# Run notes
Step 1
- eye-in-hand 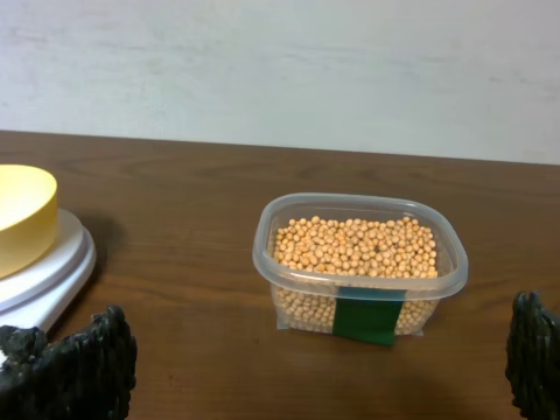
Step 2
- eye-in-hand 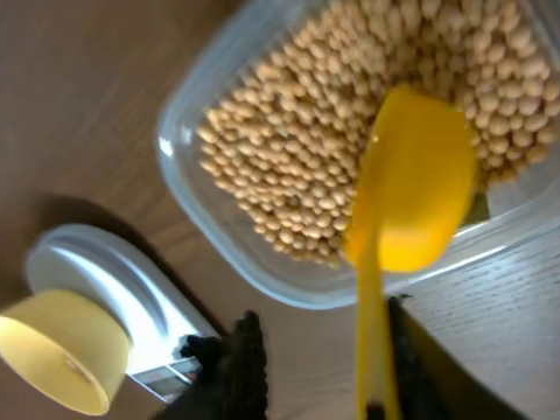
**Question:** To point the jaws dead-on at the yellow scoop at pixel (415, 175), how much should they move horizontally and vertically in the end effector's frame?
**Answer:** 3.2 cm to the right / 3.2 cm up

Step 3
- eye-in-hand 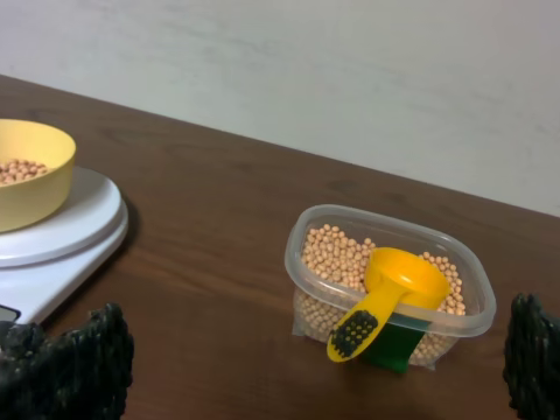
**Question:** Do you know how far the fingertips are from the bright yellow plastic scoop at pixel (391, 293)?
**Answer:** around 17.4 cm

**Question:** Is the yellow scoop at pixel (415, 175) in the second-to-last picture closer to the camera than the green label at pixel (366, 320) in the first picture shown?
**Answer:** yes

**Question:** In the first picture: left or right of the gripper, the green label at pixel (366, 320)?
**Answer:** right

